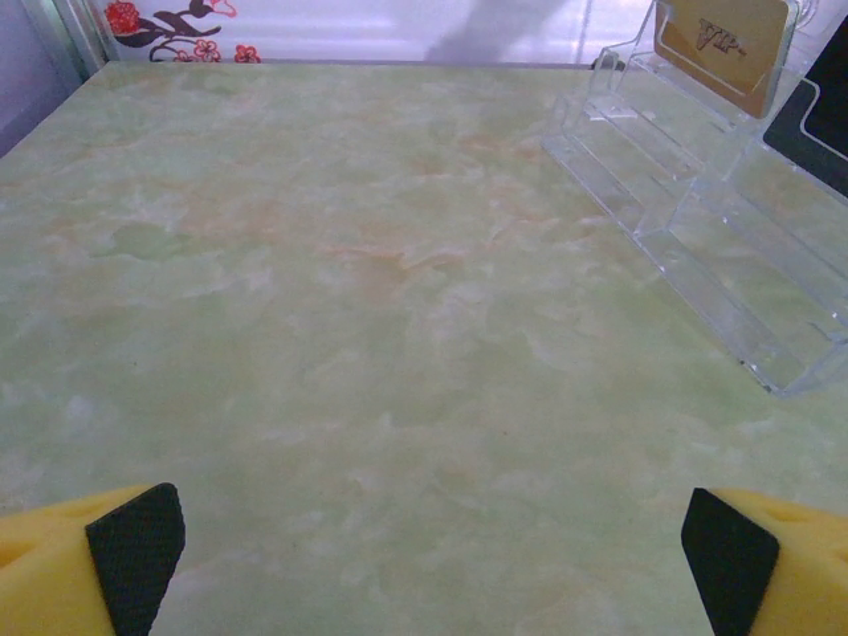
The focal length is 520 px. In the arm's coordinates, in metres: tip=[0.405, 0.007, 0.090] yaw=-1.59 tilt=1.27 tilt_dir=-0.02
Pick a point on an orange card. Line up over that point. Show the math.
Orange card: pixel (742, 66)
Spot straight below the gripper: (428, 601)
Offset right in the picture ≈ 0.145 m
Offset up in the picture ≈ 0.214 m
Picture right, in the arm's axes = (cos(yaw), sin(yaw)) = (cos(-1.59), sin(-1.59)) = (-0.019, -1.000)
Picture up, in the arm's axes = (-sin(yaw), cos(yaw)) = (1.000, -0.019)
Move = offset right · picture right + offset up · picture up = 0.145 · (-0.019, -1.000) + 0.214 · (1.000, -0.019) = (0.211, -0.149) m
Goal = tip + move = (0.405, 0.007) + (0.211, -0.149) = (0.616, -0.142) m
Distance to move = √(0.211² + (-0.149)²) = 0.258 m
Lined up before moving (within 0.02 m)? 0.258 ≥ 0.02, so no
